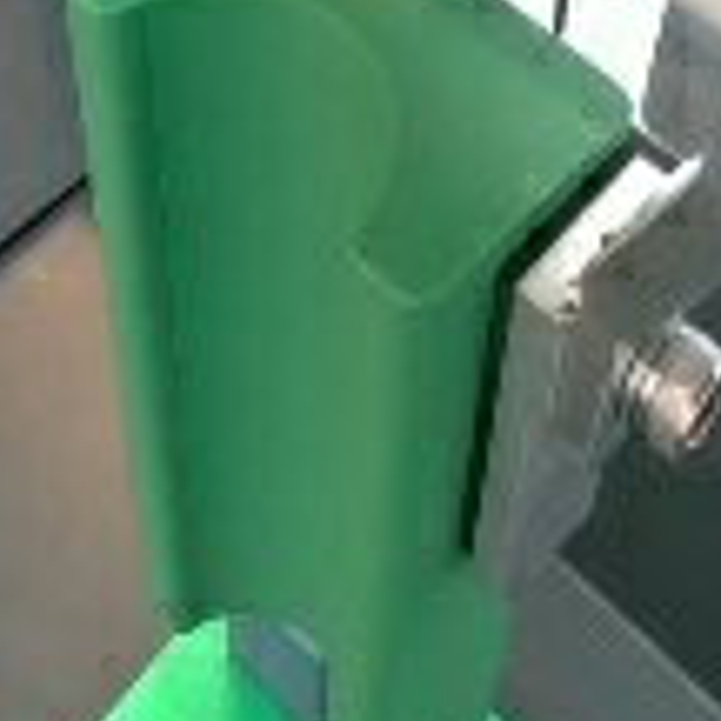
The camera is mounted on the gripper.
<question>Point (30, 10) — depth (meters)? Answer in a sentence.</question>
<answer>I'd estimate 0.593 metres.</answer>
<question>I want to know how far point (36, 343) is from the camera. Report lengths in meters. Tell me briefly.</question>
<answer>Approximately 0.540 metres.</answer>
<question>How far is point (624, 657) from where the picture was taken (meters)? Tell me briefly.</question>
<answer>0.471 metres from the camera.</answer>
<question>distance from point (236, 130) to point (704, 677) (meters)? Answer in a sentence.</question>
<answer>I get 0.387 metres.</answer>
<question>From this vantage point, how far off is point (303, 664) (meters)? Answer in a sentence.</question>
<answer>Point (303, 664) sits about 0.359 metres away.</answer>
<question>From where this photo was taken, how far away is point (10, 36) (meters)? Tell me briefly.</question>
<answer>Roughly 0.584 metres from the viewpoint.</answer>
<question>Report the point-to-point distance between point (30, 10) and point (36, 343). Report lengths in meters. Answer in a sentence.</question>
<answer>I get 0.150 metres.</answer>
